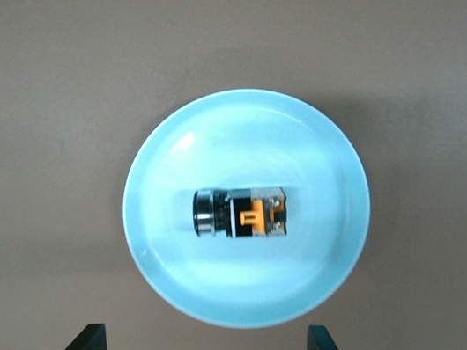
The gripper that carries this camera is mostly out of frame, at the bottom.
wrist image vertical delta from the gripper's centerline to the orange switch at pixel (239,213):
Up 0.057 m
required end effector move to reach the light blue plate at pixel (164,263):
Left 0.042 m, up 0.013 m and forward 0.115 m
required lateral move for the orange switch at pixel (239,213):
Right
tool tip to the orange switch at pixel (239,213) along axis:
0.079 m
